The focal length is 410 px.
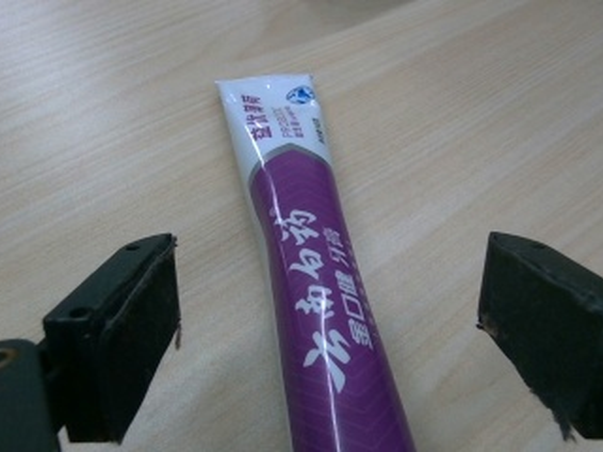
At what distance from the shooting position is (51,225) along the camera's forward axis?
0.497 feet

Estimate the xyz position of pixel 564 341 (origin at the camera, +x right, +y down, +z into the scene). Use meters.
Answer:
(0.045, 0.020, 0.069)

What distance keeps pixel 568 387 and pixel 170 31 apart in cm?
23.8

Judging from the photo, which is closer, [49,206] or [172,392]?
[172,392]

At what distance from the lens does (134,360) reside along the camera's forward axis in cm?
7.3

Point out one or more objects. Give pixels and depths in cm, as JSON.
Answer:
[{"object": "purple toothpaste tube", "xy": [313, 283], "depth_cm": 11.1}]

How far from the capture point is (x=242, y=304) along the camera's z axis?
136mm

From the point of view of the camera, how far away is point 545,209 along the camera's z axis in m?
0.160

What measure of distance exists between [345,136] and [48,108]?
0.138 meters

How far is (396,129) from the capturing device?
184mm

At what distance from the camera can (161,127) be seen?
182 mm

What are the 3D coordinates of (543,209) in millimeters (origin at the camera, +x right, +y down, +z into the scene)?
(95, -6, 160)

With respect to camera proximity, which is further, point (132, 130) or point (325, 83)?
point (325, 83)

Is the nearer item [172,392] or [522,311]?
[522,311]

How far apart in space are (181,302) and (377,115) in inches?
4.70

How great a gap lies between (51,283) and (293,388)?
9.4cm

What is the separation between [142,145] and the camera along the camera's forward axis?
0.175 meters

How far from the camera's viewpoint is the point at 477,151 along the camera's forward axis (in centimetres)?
17.7
